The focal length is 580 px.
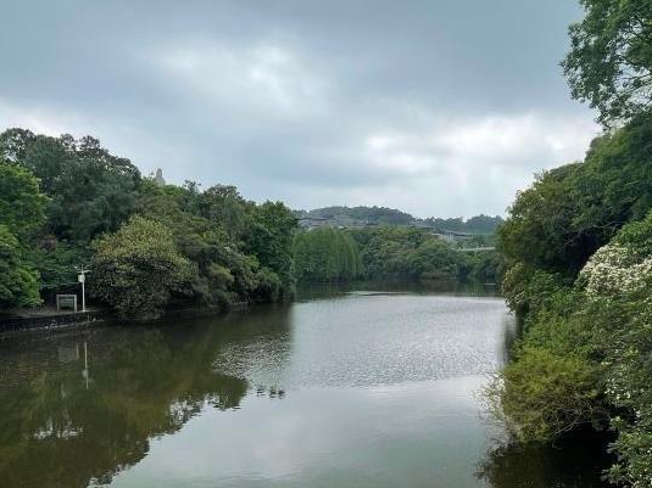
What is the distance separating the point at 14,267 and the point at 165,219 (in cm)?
1444

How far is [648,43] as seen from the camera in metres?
15.9

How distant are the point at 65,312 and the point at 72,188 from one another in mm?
9284

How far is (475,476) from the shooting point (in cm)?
1040

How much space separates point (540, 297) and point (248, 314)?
2434cm

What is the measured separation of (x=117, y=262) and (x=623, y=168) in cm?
2697

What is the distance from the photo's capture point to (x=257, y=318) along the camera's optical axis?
124 feet

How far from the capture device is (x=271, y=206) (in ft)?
188

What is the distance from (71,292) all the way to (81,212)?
5.36 m

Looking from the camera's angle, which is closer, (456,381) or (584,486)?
(584,486)

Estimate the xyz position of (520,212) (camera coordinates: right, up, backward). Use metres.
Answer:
(9.04, 1.47, -27.08)

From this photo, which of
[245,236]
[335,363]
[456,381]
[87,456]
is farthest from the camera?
[245,236]

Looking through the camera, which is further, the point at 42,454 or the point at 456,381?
the point at 456,381

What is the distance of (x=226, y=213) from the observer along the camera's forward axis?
50152 mm

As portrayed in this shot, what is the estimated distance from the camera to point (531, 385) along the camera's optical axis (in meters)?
10.5

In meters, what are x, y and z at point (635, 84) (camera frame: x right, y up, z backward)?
(9.50, 4.90, -17.91)

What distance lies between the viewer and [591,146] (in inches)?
1444

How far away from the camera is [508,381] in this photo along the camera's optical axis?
11.4 m

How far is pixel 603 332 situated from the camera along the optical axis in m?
9.34

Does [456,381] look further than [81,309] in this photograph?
No

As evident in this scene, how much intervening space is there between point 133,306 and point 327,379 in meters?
19.5

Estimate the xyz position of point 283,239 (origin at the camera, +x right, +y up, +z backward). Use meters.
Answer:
(-4.12, 0.47, -56.58)

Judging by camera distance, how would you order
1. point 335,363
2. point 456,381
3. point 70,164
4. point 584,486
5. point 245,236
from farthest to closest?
1. point 245,236
2. point 70,164
3. point 335,363
4. point 456,381
5. point 584,486
